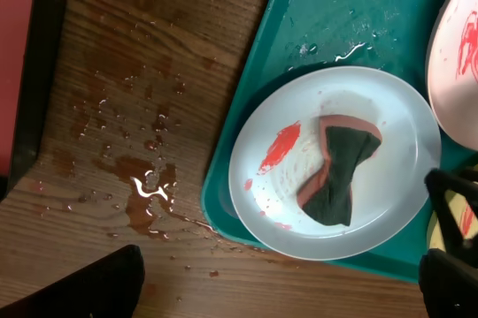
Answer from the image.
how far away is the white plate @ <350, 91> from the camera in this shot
around 235 mm
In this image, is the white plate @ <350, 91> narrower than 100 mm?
nope
